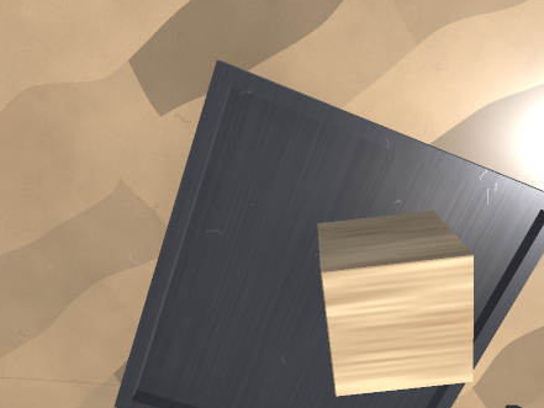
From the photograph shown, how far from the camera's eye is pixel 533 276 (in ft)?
0.642

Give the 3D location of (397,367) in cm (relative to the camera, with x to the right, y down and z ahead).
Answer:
(4.5, 5.9, 15.3)

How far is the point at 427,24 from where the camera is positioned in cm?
17.0

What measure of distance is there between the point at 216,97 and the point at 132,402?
0.149 metres

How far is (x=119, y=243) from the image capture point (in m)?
0.206

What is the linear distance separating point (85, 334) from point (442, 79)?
198 millimetres

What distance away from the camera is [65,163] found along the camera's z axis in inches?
7.76

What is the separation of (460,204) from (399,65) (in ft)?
0.208

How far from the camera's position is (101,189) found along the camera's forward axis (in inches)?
7.84

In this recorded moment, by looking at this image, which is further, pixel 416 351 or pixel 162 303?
pixel 162 303

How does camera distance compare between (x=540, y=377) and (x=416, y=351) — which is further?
(x=540, y=377)

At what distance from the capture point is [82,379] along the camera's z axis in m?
0.228

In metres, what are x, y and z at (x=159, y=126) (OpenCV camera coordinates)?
(-0.045, -0.031, 0.190)

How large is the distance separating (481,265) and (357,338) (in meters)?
0.080

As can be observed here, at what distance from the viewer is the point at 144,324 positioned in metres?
0.205

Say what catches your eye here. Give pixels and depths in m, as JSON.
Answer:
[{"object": "block", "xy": [397, 302], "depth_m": 0.146}, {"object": "tray", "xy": [263, 279], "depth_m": 0.203}]

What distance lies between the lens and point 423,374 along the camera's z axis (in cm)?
15.3
